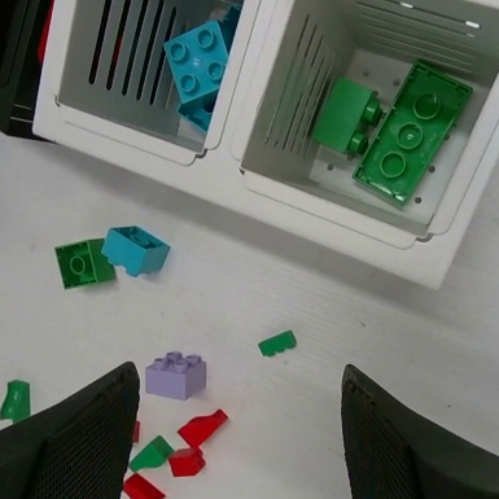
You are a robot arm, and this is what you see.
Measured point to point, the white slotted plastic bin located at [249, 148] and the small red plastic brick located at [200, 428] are 228mm apart.
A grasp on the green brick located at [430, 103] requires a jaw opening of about 32mm.
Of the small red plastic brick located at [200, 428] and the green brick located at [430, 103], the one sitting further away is the small red plastic brick.
